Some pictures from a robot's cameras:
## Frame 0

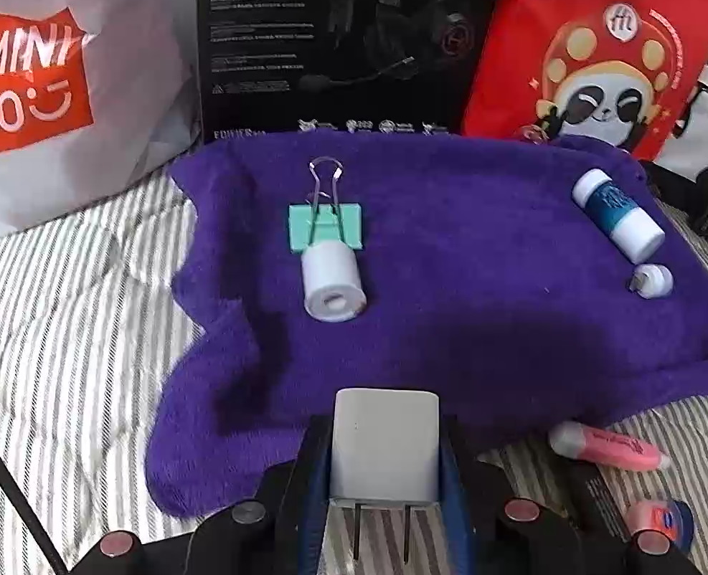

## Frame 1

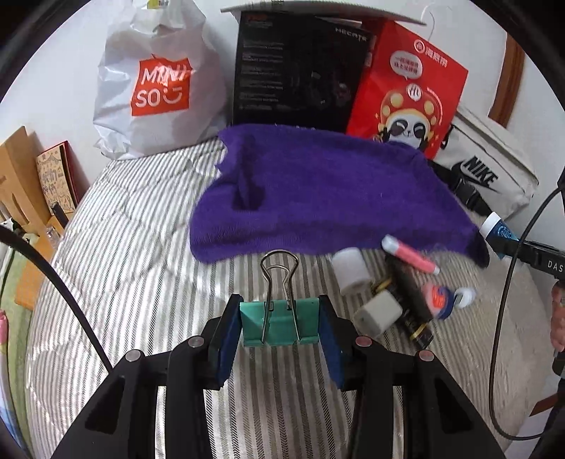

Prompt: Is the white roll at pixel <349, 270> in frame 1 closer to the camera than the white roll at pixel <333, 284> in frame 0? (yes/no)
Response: yes

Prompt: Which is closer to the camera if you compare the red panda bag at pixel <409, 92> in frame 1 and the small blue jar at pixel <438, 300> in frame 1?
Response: small blue jar

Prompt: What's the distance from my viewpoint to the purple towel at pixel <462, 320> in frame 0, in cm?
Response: 23.6

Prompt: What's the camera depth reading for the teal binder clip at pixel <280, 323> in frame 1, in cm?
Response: 10.8

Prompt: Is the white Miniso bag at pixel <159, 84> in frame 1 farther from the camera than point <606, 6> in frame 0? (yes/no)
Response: no

